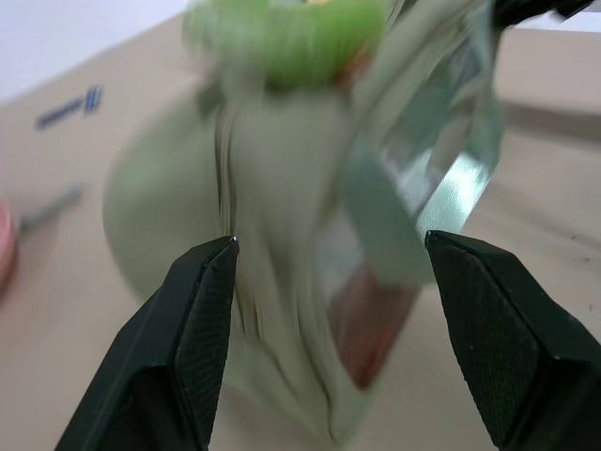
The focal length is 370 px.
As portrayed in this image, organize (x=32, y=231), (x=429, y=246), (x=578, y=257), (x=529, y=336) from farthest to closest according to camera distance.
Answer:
1. (x=32, y=231)
2. (x=578, y=257)
3. (x=429, y=246)
4. (x=529, y=336)

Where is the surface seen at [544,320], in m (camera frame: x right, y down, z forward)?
(0.041, 0.016, 0.062)

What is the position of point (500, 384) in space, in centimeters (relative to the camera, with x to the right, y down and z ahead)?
(3.7, 3.0, 6.8)

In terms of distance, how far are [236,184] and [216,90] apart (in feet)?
0.123

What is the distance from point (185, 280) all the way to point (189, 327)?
0.46 inches

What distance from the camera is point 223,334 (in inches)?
3.26

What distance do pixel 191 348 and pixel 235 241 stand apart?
1.74 inches

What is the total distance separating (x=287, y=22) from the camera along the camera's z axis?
0.375ft

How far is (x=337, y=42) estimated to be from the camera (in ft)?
0.377

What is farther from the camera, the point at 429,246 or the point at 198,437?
the point at 429,246

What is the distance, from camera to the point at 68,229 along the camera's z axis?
0.320 m

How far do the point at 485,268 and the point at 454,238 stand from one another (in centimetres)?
1.9

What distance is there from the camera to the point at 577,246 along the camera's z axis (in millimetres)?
252

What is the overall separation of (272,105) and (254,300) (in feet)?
0.209

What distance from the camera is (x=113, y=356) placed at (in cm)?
6.0

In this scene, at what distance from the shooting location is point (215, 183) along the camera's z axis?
0.387 feet

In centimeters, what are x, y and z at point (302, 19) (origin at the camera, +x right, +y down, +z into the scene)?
(0.0, -6.3, 11.3)

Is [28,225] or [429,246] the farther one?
[28,225]

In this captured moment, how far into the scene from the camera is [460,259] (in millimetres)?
85

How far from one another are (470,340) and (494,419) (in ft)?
0.050

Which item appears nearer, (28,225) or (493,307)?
(493,307)

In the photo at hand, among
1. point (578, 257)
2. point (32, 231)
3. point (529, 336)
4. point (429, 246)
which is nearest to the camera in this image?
point (529, 336)

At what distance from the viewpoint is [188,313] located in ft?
0.212
